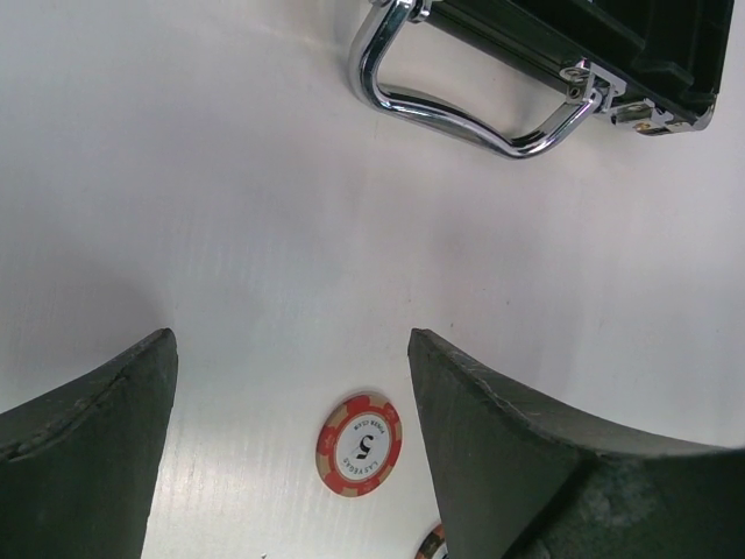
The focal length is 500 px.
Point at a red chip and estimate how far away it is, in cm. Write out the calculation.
Position in the image: (359, 445)
Endpoints: (336, 491), (383, 397)
Apparent size = √((383 - 336)² + (491 - 397)²) = 105 px
Real size ≈ 4.0 cm
Depth = focal length · real size / apparent size = 500 · 4.0 / 105 = 19.0 cm
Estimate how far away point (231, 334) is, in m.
0.17
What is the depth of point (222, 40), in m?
0.15
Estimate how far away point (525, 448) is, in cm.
7.4
